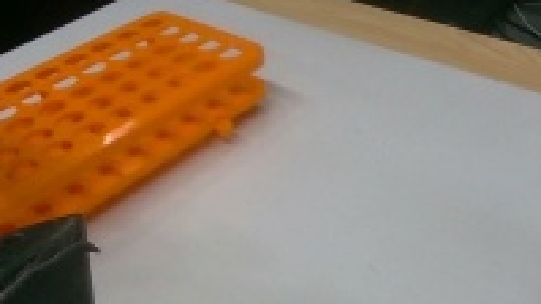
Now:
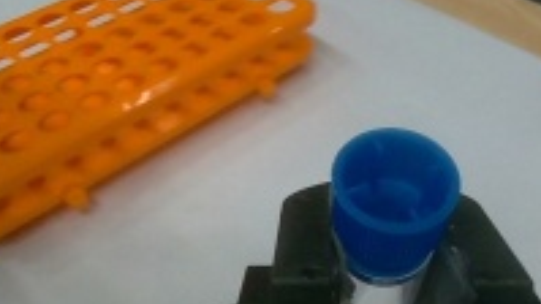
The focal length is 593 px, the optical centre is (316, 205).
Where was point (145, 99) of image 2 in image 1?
[105, 144]
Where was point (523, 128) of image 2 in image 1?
[469, 137]
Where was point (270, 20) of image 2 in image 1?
[221, 66]
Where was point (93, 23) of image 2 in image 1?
[59, 85]
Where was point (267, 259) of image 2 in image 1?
[232, 278]
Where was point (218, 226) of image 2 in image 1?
[184, 254]
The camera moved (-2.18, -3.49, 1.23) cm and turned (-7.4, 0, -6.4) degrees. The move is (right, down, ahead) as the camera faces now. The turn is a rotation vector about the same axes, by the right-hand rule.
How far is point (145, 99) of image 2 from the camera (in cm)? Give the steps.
Same point in image 1: (105, 144)
Lens distortion: small
Corrected for the turn = (105, 144) rotated by (7.4, 0, 6.4) degrees = (112, 41)
Parallax in y = 41 − 99 = -58 px
Pixels from centre = 41 − 205 = -164 px
Depth = (focal length × move down − pixels from centre × move ahead) ÷ parallax = (593 × (-3.49) − (-164) × 1.23) ÷ (-58) = (-2069.57 − (-201.72)) ÷ (-58) = -1867.85 ÷ (-58) = 32.2 cm
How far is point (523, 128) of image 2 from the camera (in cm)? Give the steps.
Same point in image 1: (469, 137)
Lens distortion: small
Corrected for the turn = (469, 137) rotated by (7.4, 0, 6.4) degrees = (483, 76)
Parallax in y = 76 − 128 = -52 px
Pixels from centre = 76 − 205 = -129 px
Depth = (focal length × move down − pixels from centre × move ahead) ÷ parallax = (593 × (-3.49) − (-129) × 1.23) ÷ (-52) = (-2069.57 − (-158.67)) ÷ (-52) = -1910.9 ÷ (-52) = 36.7 cm
